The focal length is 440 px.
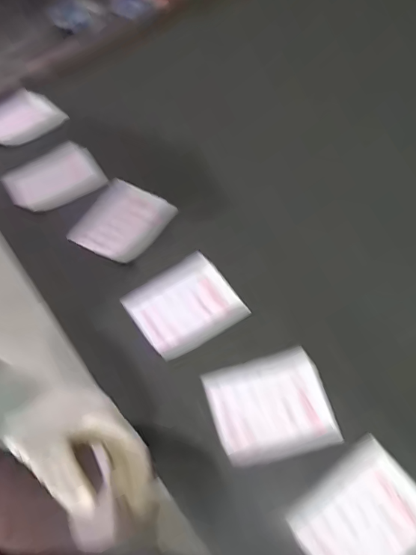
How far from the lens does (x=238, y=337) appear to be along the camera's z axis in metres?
0.513

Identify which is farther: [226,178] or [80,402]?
[226,178]

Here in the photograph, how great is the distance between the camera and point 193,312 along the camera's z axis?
0.478 m

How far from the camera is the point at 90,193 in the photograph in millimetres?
576

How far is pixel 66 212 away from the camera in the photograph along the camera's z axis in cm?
57.3

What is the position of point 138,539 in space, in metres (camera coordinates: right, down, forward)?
(-0.057, 0.214, 0.358)

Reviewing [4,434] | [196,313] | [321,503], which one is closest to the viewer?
[4,434]

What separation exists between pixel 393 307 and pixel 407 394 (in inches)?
3.96

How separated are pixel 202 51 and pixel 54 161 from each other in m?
0.481

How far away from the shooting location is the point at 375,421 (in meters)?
0.509

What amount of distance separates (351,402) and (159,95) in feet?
2.622

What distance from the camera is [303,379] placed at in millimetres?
427

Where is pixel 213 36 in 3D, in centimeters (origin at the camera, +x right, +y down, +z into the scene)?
(1.1, -48.1, 87.4)

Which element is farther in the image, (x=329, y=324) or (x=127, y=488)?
(x=329, y=324)

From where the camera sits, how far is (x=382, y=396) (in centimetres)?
50.9

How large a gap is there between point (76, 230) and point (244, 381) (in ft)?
0.896

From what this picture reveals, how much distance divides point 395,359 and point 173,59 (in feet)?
2.517

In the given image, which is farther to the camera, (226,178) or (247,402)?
(226,178)

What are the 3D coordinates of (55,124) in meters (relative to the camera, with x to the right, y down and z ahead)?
(-0.225, -0.226, 0.647)

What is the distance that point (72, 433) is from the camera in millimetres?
327

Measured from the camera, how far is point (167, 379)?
49.9 centimetres

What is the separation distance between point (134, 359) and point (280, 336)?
0.171 metres

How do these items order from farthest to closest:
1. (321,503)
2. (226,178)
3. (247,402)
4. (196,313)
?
(226,178) → (196,313) → (247,402) → (321,503)
